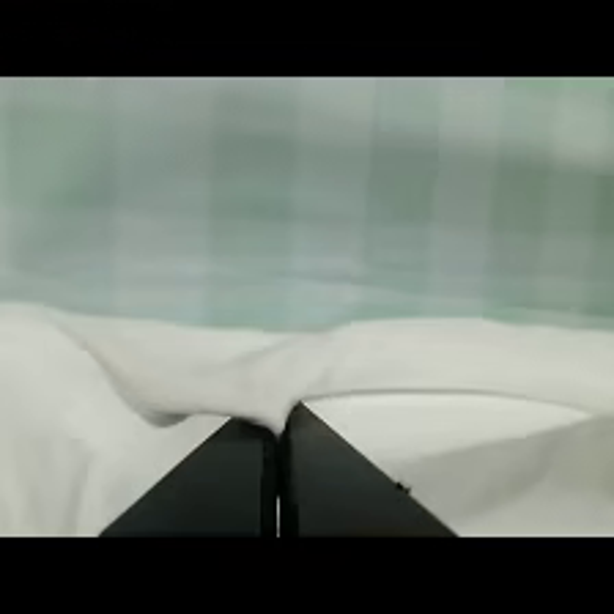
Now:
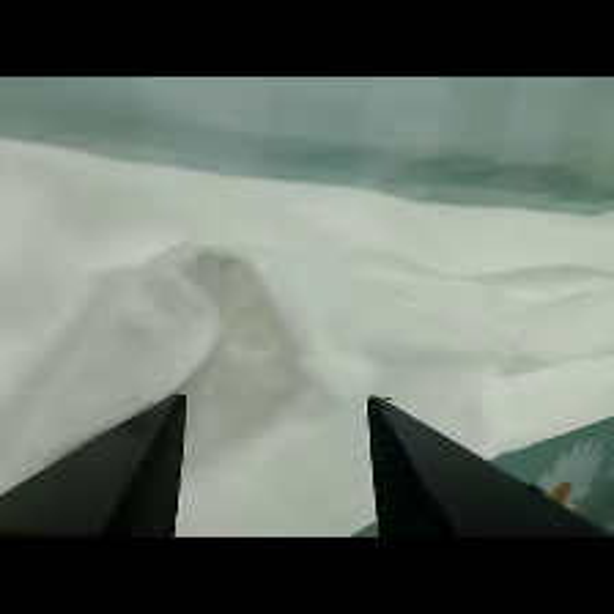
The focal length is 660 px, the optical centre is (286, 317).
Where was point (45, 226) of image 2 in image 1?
[25, 357]
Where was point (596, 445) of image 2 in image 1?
out of view
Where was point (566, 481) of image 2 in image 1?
out of view
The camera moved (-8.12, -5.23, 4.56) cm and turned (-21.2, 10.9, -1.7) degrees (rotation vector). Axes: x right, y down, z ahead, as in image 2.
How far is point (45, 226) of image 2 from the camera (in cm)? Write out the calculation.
Match in image 1: (25, 357)
Lens distortion: small
Without the rotation = (25, 357) rotated by (21.2, -10.9, 1.7) degrees = (-152, 84)
Disparity in x = -152 - 45 = -197 px
Pixels from centre = -152 - 286 = -438 px
Depth = (focal length * move right - pixels from centre * move ahead) / disparity = (660 * (-8.12) - (-438) * 4.56) / (-197) = (-5359.2 - (-1997.28)) / (-197) = -3361.92 / (-197) = 17.1 cm
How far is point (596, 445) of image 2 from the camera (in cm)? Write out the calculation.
Match in image 1: out of view, so can't triangulate
Depth ~ 51.2 cm
